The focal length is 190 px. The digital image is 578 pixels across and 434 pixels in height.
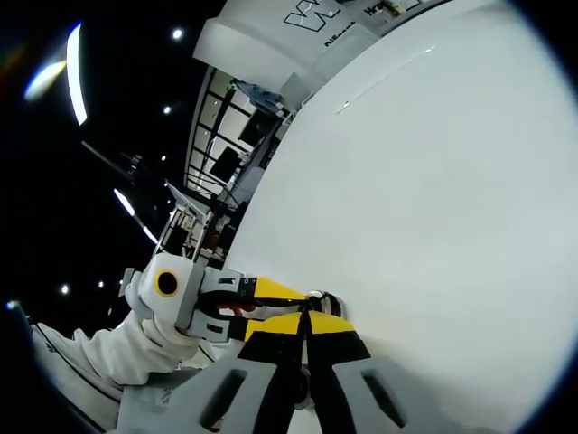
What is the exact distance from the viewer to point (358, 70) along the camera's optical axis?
1.501 feet

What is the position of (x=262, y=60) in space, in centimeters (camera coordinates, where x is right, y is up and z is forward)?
(-45.2, 200.2, 170.8)

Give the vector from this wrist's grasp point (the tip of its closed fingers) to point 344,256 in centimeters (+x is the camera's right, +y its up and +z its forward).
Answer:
(3.7, 3.1, 4.1)

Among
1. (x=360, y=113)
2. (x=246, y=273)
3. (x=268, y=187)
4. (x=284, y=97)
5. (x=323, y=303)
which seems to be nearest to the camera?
(x=323, y=303)

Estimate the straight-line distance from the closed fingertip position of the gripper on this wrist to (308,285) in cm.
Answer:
6.3

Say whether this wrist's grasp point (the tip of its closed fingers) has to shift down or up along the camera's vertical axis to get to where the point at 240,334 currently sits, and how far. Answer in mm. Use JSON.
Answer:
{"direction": "down", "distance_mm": 35}

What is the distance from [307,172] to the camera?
354 mm

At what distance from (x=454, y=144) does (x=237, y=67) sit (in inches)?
108.24

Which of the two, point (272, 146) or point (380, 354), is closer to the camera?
point (380, 354)

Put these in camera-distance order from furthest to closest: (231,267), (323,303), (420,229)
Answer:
(231,267)
(323,303)
(420,229)

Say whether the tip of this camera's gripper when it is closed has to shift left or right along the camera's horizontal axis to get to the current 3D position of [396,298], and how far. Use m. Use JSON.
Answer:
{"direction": "right", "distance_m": 0.059}

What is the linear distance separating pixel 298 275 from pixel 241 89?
8.533 ft

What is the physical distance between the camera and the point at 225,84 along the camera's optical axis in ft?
8.91

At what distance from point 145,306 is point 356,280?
0.735ft

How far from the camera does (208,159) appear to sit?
4392mm

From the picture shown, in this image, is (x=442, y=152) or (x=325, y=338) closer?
(x=325, y=338)

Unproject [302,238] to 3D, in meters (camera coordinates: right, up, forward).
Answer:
(0.004, -0.021, 0.246)

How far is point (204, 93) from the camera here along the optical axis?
269.4cm

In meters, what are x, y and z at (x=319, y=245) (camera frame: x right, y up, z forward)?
(0.022, -0.026, 0.207)

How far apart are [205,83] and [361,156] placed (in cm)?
376.0

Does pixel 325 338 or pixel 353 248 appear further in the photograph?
pixel 353 248

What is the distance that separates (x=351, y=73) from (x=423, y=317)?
28.60 inches

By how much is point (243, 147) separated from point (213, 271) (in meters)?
4.35

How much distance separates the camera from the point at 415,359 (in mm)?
70

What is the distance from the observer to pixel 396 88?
0.22 m

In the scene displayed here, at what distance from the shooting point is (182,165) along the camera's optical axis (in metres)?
4.21

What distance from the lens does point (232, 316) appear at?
152 mm
